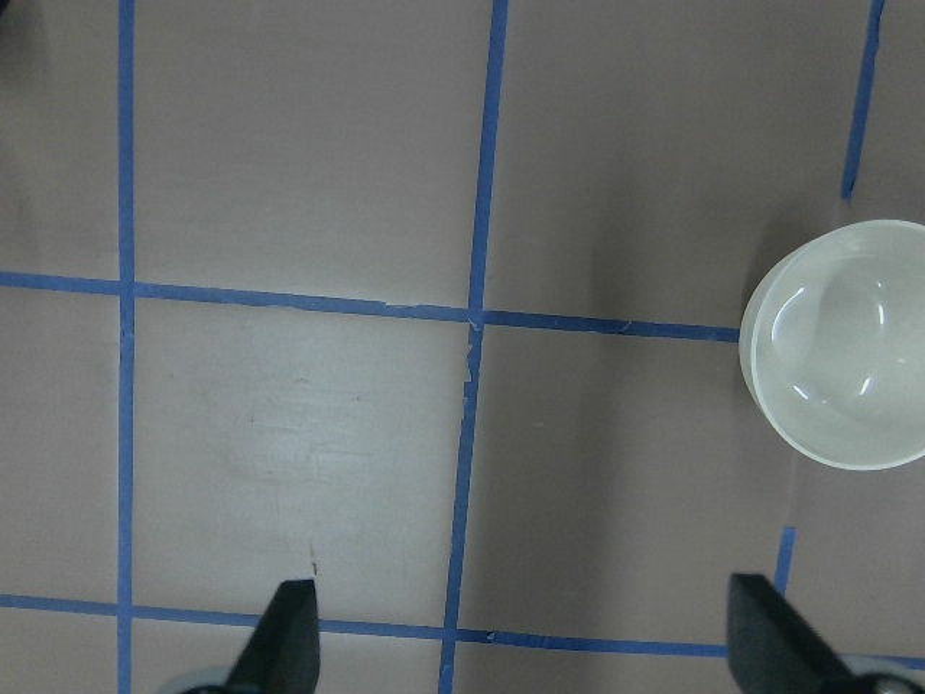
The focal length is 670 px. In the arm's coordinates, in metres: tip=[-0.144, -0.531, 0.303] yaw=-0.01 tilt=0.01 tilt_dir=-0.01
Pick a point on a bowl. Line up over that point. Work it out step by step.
Bowl: pixel (833, 321)
Where the gripper would land: (481, 382)
Offset right in the image ≈ 0.243 m
Offset up in the image ≈ 0.037 m
Image right, in the arm's axes = (cos(yaw), sin(yaw)) = (cos(-0.01), sin(-0.01)) = (1.000, -0.010)
Image up, in the arm's axes = (-sin(yaw), cos(yaw)) = (0.010, 1.000)
Move = offset right * image right + offset up * image up = 0.243 * (1.000, -0.010) + 0.037 * (0.010, 1.000) = (0.243, 0.035) m
Goal = tip + move = (-0.144, -0.531) + (0.243, 0.035) = (0.099, -0.496) m
Distance to move = sqrt(0.243^2 + 0.035^2) = 0.246 m
Already lined up (within 0.02 m)? 0.246 >= 0.02, so no
